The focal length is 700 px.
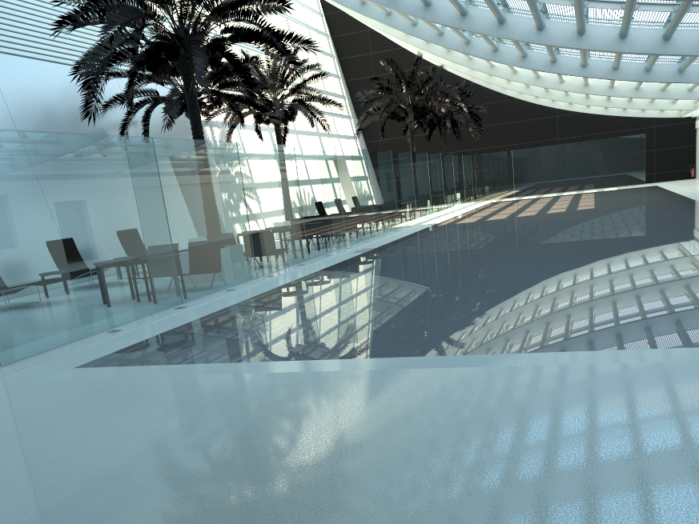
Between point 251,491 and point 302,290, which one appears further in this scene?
point 302,290

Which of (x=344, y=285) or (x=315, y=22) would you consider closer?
(x=344, y=285)

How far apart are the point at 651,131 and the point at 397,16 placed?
69.9 ft

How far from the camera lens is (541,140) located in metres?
41.9

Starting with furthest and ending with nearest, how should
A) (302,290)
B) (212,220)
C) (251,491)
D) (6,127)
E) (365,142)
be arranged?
1. (365,142)
2. (6,127)
3. (212,220)
4. (302,290)
5. (251,491)

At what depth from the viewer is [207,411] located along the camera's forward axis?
531 centimetres

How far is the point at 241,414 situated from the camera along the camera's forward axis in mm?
5143

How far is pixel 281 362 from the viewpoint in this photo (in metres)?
6.88

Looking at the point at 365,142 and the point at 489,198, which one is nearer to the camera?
the point at 489,198

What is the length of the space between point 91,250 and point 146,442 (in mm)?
5674

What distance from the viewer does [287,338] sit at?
317 inches

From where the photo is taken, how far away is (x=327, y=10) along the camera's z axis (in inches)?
1774

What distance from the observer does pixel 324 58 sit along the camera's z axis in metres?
42.7

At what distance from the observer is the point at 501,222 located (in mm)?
23407

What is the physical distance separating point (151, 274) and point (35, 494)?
23.7ft

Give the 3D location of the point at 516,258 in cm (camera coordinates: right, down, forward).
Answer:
(313, -7, 1320)

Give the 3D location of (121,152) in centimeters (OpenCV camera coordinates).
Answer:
(-333, -156, 1072)

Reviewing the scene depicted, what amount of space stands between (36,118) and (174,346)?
42.2 ft

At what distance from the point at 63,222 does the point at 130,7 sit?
569 centimetres

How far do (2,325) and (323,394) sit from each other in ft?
15.5

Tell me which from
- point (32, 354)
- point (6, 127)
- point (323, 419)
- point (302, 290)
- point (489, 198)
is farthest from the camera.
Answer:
point (489, 198)

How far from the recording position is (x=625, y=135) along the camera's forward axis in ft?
133

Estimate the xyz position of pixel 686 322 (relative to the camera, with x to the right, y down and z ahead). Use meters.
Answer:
(3.23, 0.57, 6.62)
